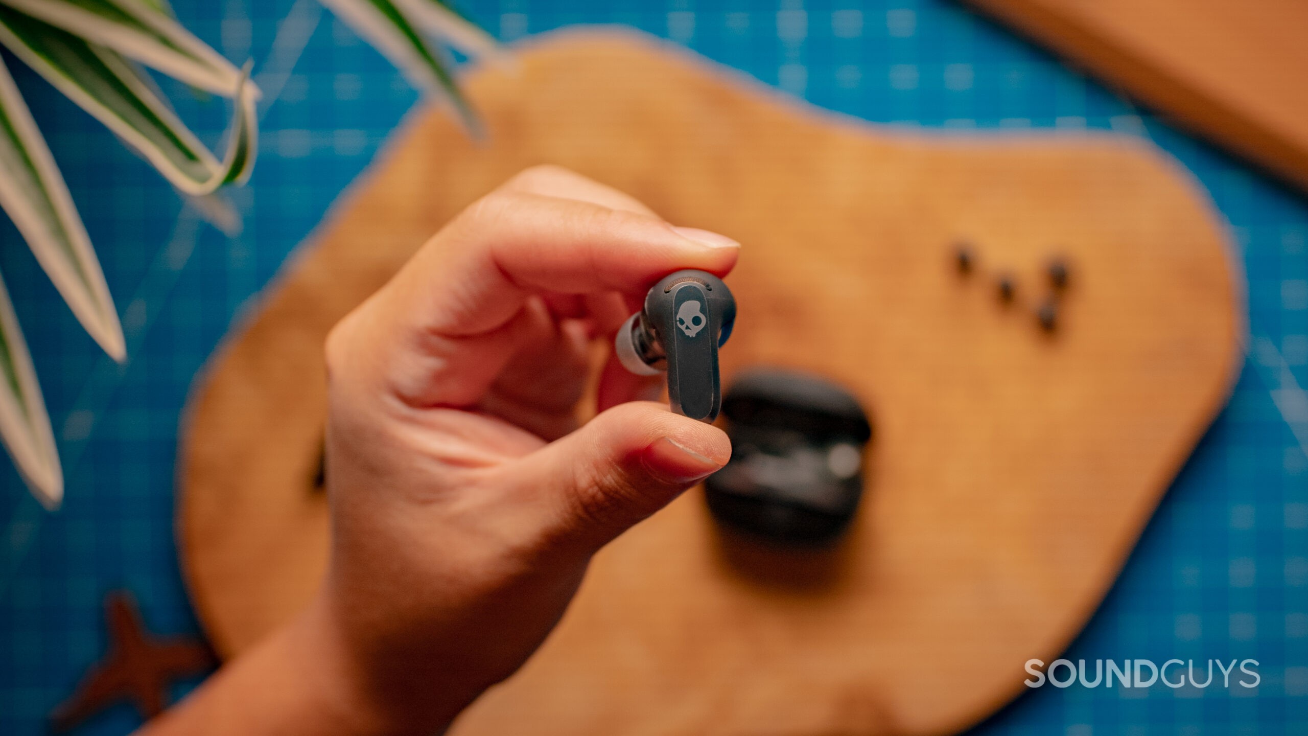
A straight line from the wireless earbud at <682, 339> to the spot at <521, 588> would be 0.090 m long.
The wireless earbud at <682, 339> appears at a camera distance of 0.207 m.
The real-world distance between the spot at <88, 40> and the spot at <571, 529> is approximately 0.206 m.
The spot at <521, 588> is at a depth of 0.258 m.
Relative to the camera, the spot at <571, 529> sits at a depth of 0.243 m.
